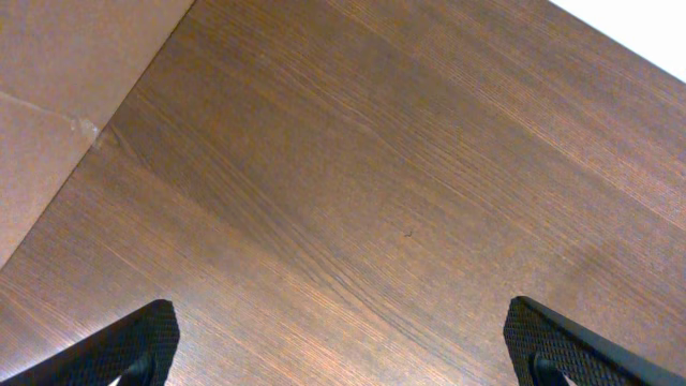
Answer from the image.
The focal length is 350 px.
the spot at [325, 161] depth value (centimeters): 39.4
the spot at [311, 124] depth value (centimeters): 39.8
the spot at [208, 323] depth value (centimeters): 38.1
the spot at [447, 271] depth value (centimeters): 38.2
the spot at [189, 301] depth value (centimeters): 38.3
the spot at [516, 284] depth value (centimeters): 38.0
